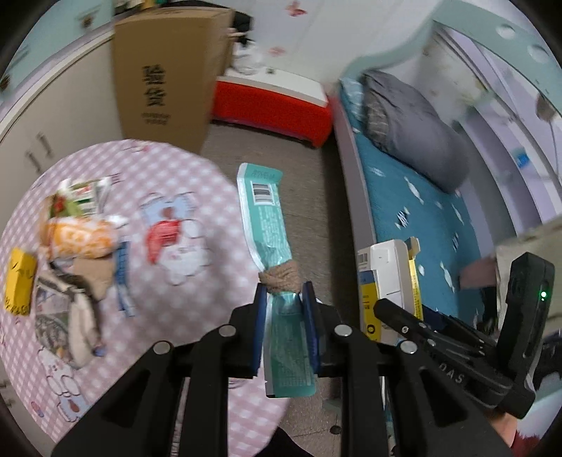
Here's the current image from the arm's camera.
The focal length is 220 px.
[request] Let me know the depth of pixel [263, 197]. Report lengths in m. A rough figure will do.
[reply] approximately 0.13 meters
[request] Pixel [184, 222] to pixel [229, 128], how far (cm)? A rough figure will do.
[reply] approximately 128 centimeters
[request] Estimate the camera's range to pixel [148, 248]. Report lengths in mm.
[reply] approximately 235 millimeters
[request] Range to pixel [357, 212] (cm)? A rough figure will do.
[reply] approximately 93 centimeters
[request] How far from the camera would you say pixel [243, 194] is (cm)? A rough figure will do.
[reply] approximately 13 centimeters
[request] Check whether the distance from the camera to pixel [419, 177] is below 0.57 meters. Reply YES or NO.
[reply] NO
